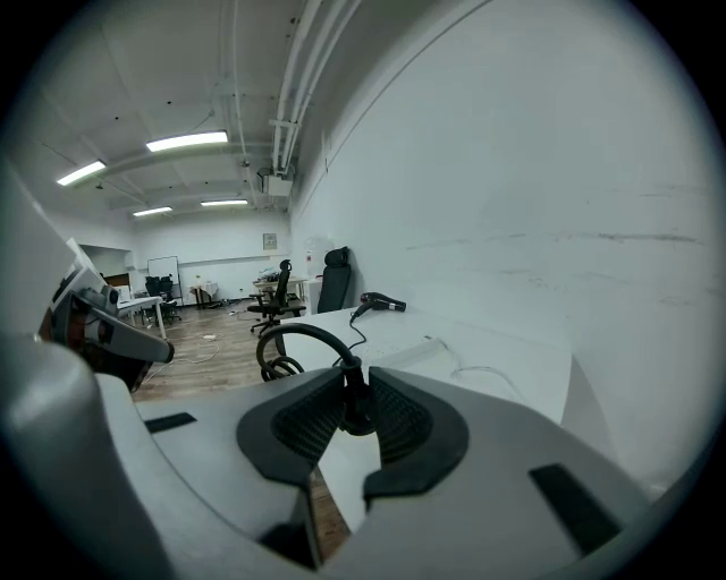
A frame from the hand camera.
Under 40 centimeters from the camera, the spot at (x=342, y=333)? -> No.
